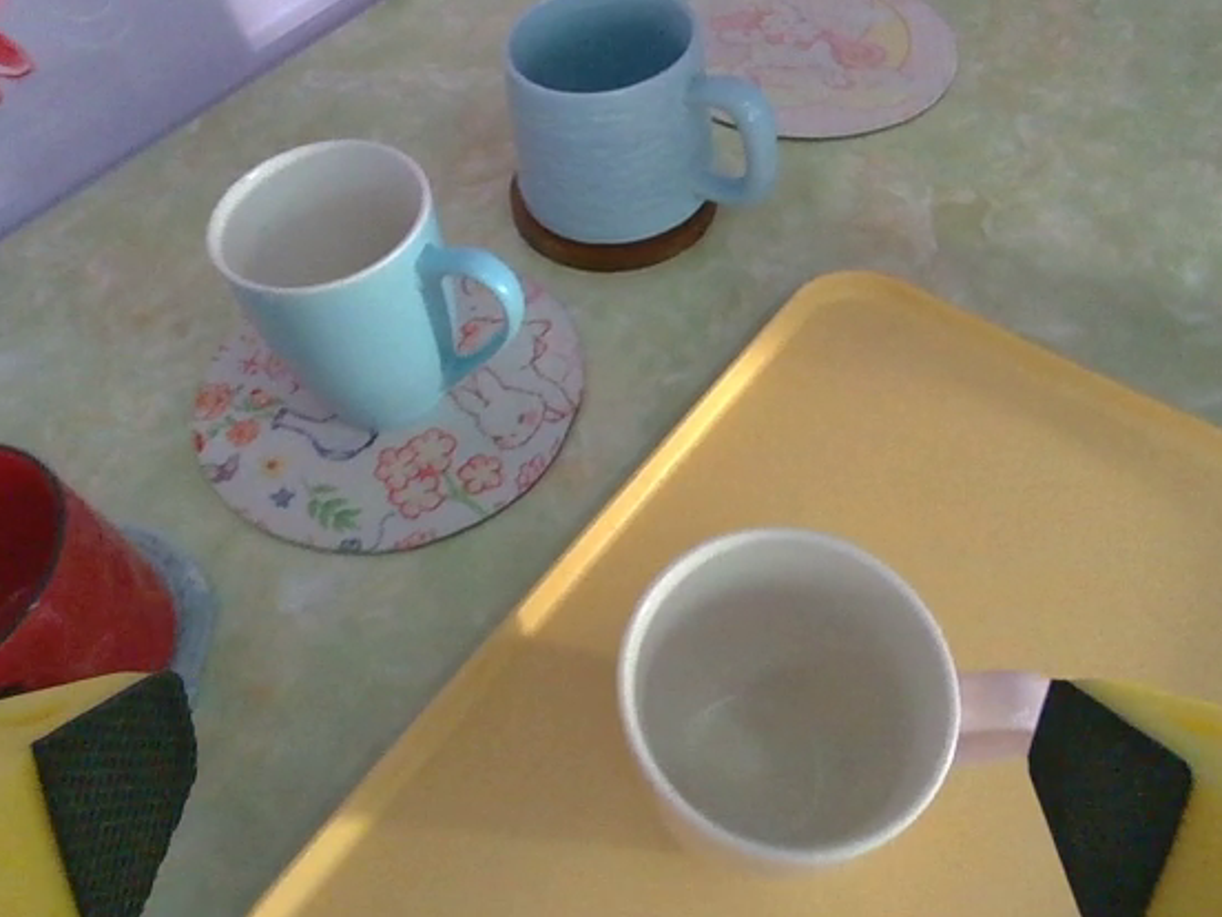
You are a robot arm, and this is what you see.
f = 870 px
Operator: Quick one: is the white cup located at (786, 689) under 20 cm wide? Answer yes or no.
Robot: yes
